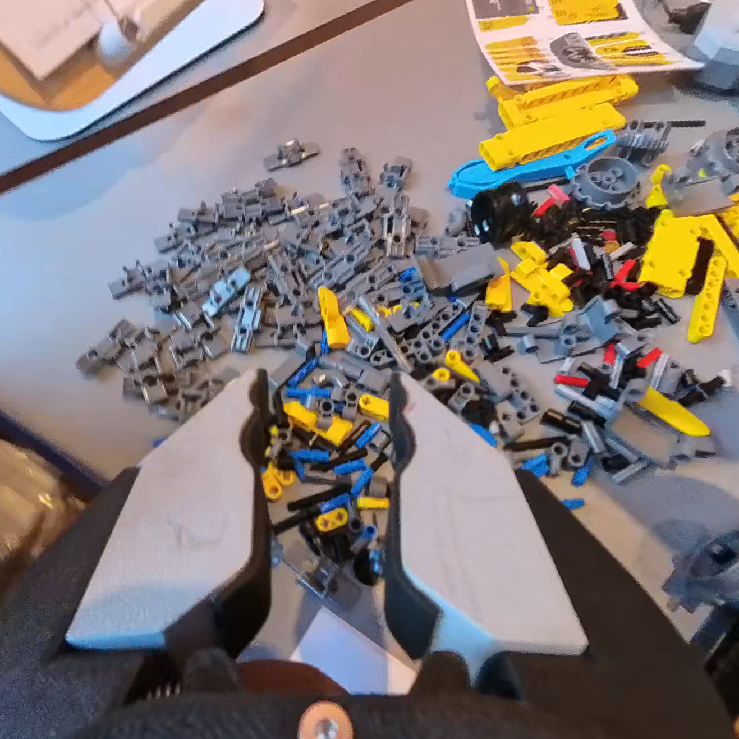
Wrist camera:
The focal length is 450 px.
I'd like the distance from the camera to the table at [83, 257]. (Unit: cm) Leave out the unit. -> 28.4
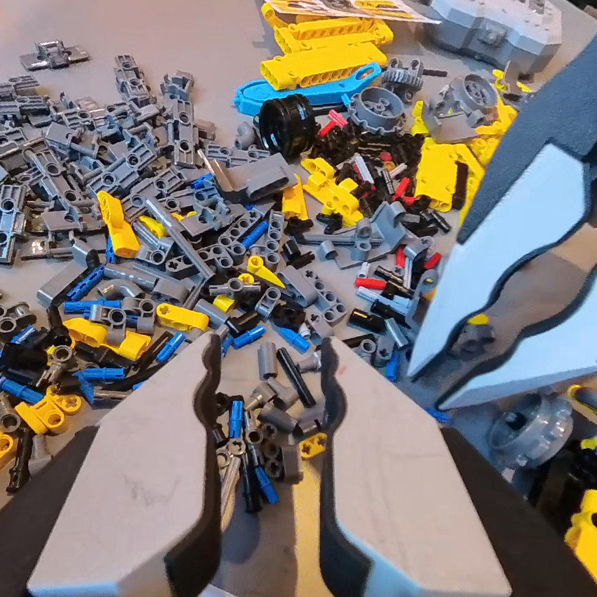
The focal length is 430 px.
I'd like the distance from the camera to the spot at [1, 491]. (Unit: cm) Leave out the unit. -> 14.0
